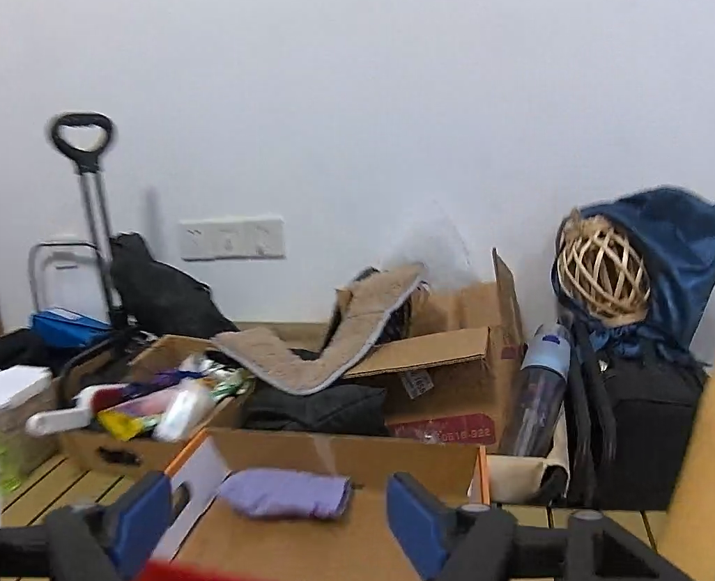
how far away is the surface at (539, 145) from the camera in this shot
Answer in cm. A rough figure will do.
Approx. 95 cm

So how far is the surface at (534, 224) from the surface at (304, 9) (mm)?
Approx. 636 mm

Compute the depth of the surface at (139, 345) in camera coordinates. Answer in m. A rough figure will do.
Approx. 0.92 m

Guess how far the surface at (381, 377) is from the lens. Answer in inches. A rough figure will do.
Approx. 29 in

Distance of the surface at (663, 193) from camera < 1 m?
Yes

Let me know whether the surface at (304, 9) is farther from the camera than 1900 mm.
No

